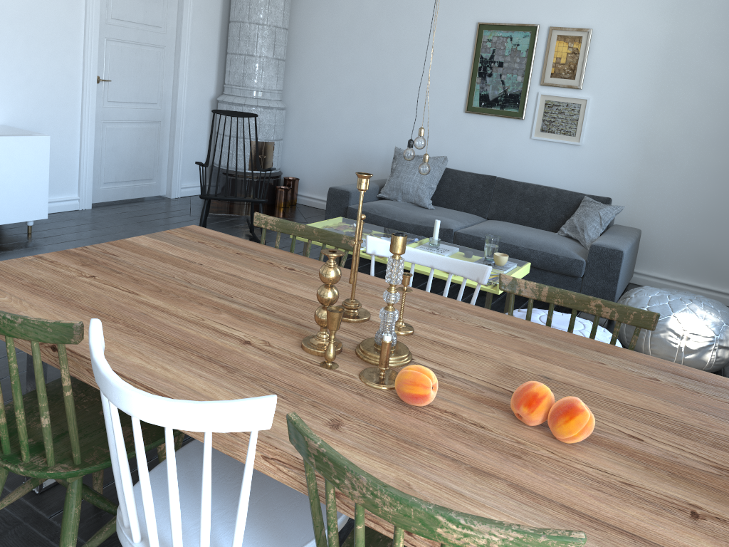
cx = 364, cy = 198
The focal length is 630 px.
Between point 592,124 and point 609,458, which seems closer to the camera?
point 609,458

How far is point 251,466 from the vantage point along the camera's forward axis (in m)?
1.06

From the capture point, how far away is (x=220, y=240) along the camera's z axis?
7.77ft

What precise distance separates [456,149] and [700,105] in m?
2.04

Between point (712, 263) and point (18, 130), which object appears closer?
point (712, 263)

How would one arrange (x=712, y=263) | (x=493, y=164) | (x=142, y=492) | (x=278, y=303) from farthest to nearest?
(x=493, y=164)
(x=712, y=263)
(x=278, y=303)
(x=142, y=492)

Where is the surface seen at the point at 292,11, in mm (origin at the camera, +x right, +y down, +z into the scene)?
(-770, -1999, 6681)

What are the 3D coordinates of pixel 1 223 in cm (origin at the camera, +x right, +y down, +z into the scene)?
(-249, 17, 431)

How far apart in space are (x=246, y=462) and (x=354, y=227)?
35.9 feet

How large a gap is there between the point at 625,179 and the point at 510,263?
6.99 metres

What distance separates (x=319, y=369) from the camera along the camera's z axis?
142 cm

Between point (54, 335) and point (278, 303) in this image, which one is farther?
point (278, 303)

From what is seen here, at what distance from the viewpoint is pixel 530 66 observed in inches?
215

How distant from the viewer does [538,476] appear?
1107 millimetres

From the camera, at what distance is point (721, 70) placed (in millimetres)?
4776

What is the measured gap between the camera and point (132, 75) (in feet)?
18.8

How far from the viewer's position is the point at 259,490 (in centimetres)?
140

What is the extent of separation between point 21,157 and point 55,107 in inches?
34.8

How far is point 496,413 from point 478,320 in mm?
535

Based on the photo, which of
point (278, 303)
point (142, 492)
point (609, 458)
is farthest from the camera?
point (278, 303)

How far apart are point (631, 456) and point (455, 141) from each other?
15.8 feet

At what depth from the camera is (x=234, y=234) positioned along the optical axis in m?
5.25

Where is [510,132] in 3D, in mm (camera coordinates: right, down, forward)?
(1315, -598, 5634)
